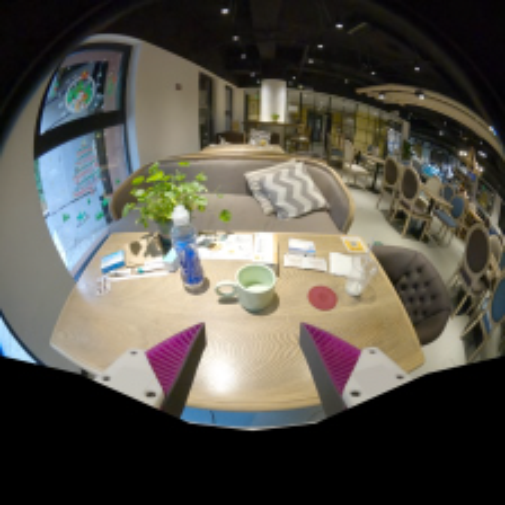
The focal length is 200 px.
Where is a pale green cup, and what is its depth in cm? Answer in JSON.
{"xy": [255, 282], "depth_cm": 54.8}
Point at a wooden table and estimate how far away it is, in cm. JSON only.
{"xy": [237, 334], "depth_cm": 43.7}
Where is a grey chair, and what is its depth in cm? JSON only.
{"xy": [415, 287], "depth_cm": 74.1}
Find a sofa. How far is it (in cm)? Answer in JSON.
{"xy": [237, 204], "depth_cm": 146.9}
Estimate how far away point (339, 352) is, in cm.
9.7
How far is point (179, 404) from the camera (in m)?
0.07
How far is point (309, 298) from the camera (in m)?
0.53
